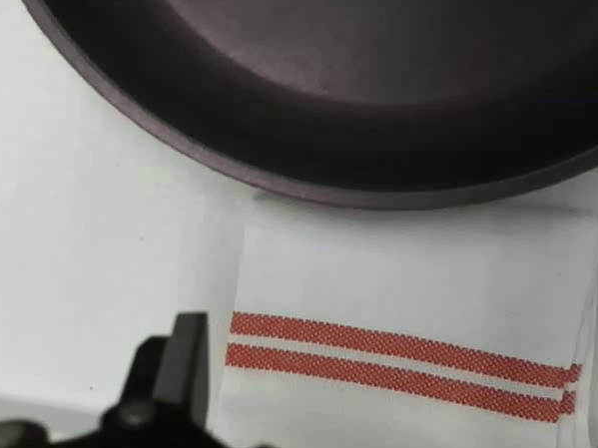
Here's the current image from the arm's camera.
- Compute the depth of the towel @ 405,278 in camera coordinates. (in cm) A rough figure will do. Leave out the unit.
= 31
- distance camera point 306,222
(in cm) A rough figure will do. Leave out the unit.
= 31
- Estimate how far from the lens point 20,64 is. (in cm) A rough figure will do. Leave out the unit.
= 31
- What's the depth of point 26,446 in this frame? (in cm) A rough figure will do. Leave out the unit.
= 10
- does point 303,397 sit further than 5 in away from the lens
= Yes
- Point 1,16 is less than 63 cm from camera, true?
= Yes
